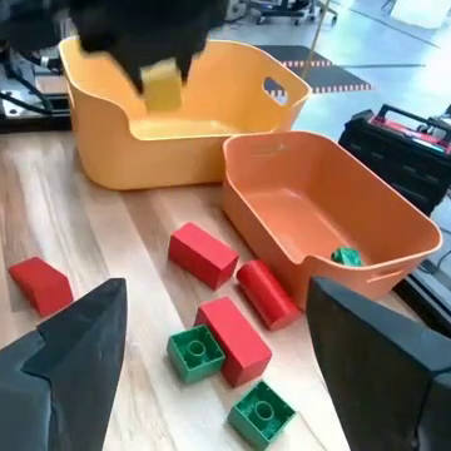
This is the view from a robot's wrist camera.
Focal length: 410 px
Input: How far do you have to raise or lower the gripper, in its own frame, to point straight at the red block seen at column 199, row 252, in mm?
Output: down: 97 millimetres
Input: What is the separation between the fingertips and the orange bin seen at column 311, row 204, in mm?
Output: 417 millimetres
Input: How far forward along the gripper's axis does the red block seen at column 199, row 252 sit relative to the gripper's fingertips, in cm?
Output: 24.5 centimetres
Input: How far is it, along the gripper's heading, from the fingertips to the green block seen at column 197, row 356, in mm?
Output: 151 millimetres
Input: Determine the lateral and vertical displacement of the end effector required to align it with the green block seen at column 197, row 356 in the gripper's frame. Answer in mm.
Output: right: 3 millimetres and down: 139 millimetres
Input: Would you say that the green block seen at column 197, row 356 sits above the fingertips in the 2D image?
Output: no
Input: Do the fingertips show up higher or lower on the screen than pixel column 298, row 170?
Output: lower
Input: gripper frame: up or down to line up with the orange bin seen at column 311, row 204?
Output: down
